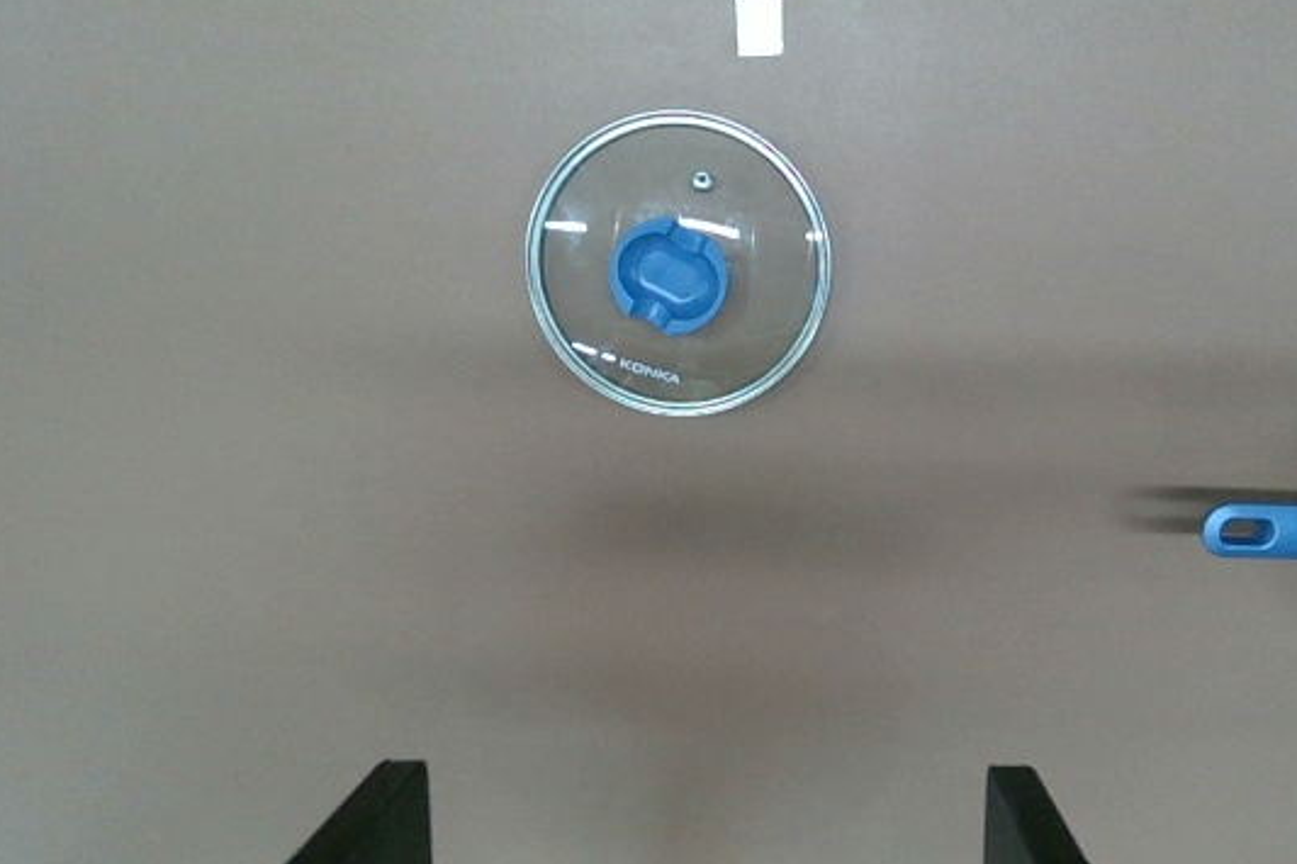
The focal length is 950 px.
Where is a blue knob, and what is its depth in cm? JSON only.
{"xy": [670, 268], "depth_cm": 50.2}
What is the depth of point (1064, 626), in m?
0.59
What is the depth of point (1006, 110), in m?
0.51
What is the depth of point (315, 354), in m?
0.54
